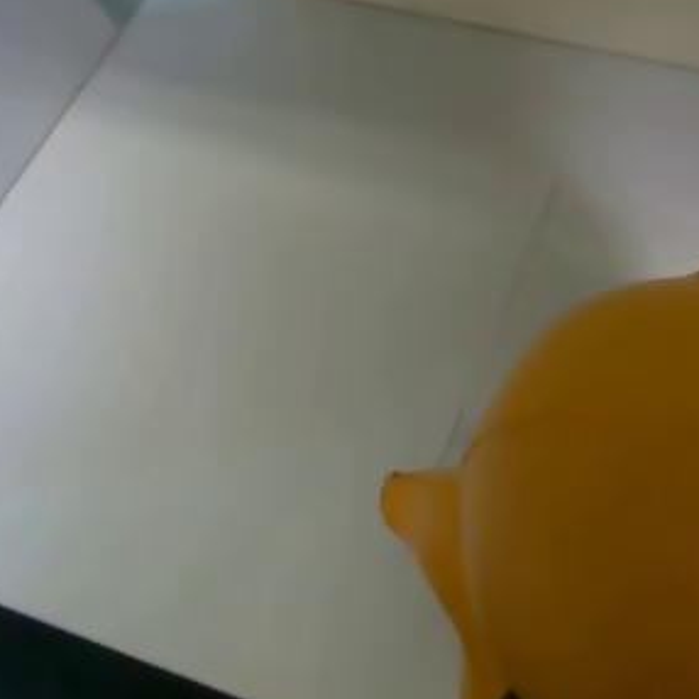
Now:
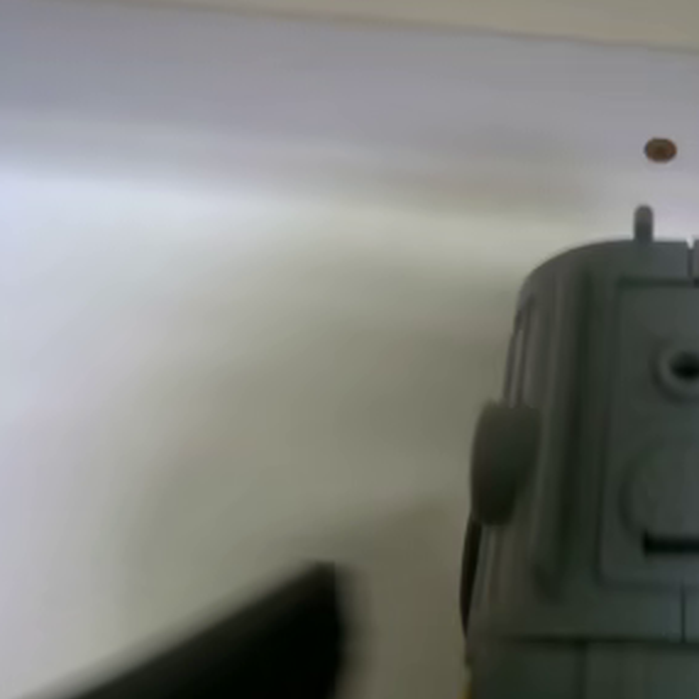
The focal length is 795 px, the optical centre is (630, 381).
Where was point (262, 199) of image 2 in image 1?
out of view
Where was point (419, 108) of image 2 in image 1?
out of view
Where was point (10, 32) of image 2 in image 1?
out of view
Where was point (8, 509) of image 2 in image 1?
out of view
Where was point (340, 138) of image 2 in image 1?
out of view
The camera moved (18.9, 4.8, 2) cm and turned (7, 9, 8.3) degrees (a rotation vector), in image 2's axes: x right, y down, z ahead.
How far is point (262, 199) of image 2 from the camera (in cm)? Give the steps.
In image 1: out of view, so can't triangulate
Depth by eye ≈ 18.3 cm
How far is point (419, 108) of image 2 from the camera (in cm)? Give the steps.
In image 1: out of view, so can't triangulate
Depth by eye ≈ 19.7 cm
